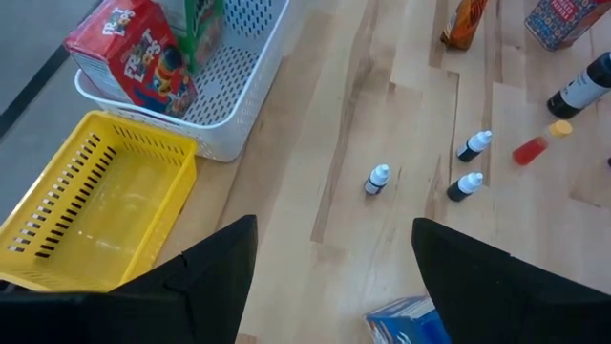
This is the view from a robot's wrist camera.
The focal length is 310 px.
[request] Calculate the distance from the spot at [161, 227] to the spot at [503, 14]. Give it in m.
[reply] Around 0.539 m, point to point.
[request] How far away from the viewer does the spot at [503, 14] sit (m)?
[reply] It's 0.455 m away.
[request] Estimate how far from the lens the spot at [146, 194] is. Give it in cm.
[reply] About 31.4 cm from the camera.
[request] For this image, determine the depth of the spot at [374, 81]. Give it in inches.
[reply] 15.4 in or so.
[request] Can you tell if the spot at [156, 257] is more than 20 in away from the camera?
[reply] No.
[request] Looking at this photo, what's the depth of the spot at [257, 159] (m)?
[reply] That's 0.339 m.
